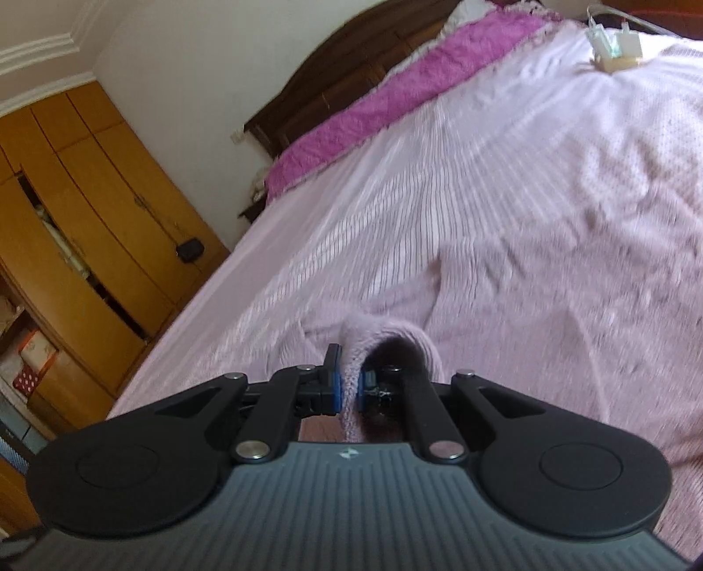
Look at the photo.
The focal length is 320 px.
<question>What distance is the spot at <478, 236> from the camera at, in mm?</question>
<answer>That's 255mm.</answer>
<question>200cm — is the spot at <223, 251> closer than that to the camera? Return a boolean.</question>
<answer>false</answer>
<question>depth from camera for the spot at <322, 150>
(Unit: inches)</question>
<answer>I'd estimate 56in.</answer>
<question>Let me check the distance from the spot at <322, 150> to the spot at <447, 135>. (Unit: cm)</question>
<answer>Roughly 92cm.</answer>
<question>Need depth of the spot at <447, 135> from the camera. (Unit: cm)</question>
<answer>62cm.</answer>
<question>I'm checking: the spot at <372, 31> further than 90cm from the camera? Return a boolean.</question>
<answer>true</answer>
